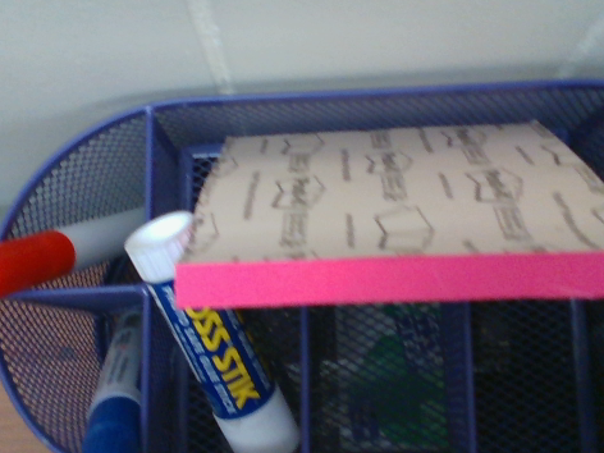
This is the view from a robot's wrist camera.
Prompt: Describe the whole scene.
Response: A blue mesh desk organizer sits against a pale wall, holding a few stationery items. A pad of sticky notes with a bright pink edge and a printed backing rests on top, next to a white and blue glue stick. A red-capped marker and a blue-capped marker are in the compartments on the left.

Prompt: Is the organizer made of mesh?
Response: Yes, the organizer has mesh sides.

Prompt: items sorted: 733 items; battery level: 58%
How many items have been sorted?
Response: 733 items have been sorted.

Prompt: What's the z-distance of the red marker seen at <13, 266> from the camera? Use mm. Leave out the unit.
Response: 199

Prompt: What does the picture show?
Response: It shows a blue mesh organizer holding markers, a glue stick and a pink sticky note pad.

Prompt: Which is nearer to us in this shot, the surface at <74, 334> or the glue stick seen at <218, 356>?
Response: glue stick seen at <218, 356>

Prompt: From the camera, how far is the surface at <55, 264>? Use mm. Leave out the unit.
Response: 216

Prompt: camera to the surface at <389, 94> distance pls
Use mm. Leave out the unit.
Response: 220

